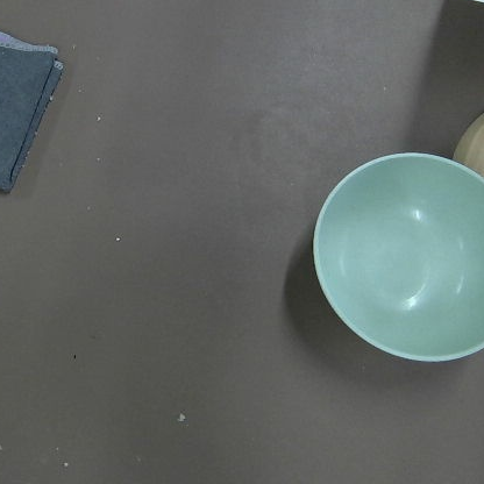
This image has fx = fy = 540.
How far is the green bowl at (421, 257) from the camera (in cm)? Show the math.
True size ≈ 13.4 cm
Edges: (421, 154), (421, 360)
Apparent size = 360 − 154 = 206 px
Depth = focal length × true size / apparent size = 540 × 13.4 / 206 = 35.1 cm
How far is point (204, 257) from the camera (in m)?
0.411
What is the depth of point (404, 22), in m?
0.446
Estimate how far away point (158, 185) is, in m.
0.427
